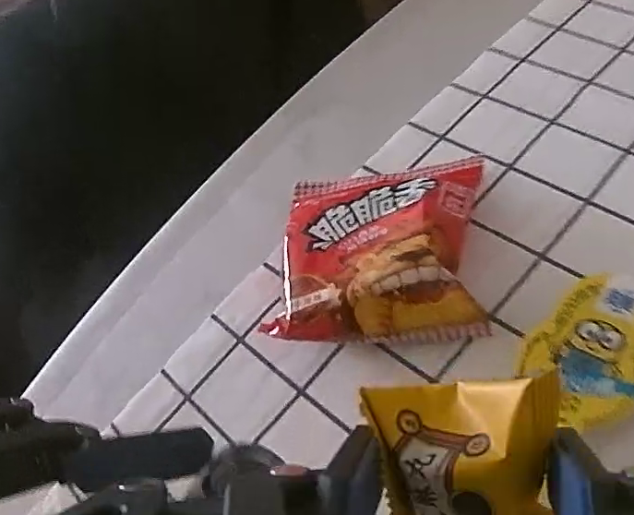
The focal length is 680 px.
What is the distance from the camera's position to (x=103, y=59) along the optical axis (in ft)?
2.222

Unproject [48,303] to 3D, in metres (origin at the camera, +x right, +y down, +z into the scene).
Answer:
(-0.275, 0.043, 0.660)

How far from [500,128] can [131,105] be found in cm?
44.6

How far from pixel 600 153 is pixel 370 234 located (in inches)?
4.94

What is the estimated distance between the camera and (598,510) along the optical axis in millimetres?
88

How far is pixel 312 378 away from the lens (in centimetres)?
30.4

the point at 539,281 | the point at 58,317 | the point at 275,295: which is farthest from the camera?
the point at 58,317

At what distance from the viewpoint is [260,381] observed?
0.314 meters

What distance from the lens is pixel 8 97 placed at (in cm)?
67.1

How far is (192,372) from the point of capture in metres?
0.333

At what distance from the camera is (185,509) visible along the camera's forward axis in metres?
0.093

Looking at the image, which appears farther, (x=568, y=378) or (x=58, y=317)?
(x=58, y=317)

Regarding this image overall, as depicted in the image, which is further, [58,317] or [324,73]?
[58,317]

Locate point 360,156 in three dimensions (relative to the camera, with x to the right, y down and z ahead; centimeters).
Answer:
(2.4, -5.7, 38.6)

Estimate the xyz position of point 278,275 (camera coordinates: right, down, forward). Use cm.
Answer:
(-2.0, 0.9, 35.2)

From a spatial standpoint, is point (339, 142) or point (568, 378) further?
point (339, 142)

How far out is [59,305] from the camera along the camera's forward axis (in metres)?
0.652

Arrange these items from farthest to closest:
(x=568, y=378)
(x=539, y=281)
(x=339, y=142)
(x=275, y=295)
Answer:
1. (x=339, y=142)
2. (x=275, y=295)
3. (x=539, y=281)
4. (x=568, y=378)

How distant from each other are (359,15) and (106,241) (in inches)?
14.18

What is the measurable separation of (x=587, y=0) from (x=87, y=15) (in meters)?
0.512

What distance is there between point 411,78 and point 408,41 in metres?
0.043

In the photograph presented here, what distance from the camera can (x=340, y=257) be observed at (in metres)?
0.304

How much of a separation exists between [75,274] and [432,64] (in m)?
0.424
